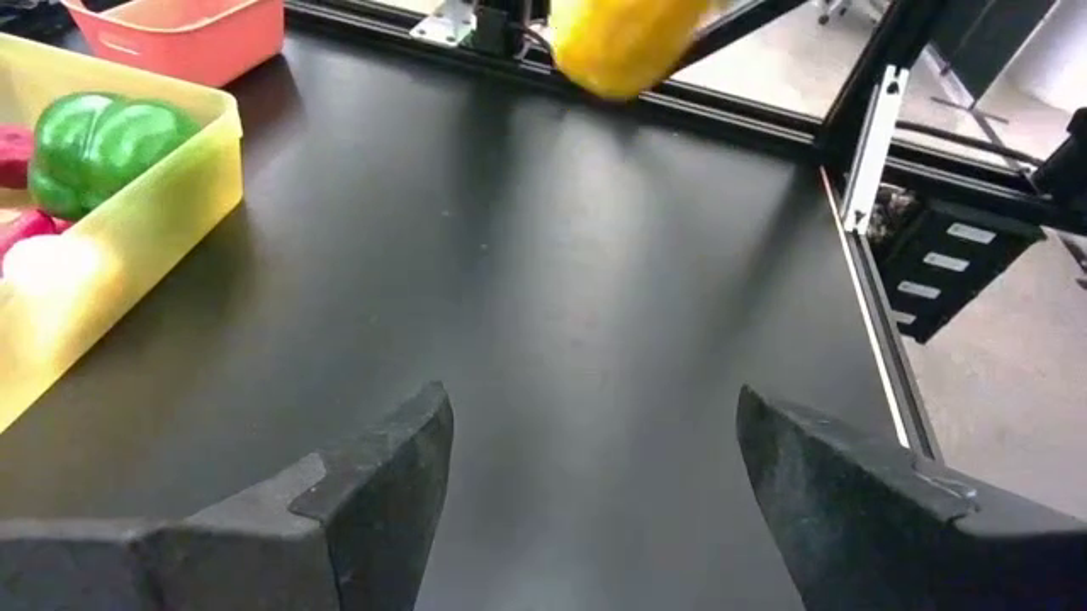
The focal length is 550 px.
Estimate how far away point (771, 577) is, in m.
0.263
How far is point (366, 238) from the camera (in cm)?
37.0
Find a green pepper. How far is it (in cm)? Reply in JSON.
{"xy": [107, 134], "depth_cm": 28.5}
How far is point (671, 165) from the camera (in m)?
0.505
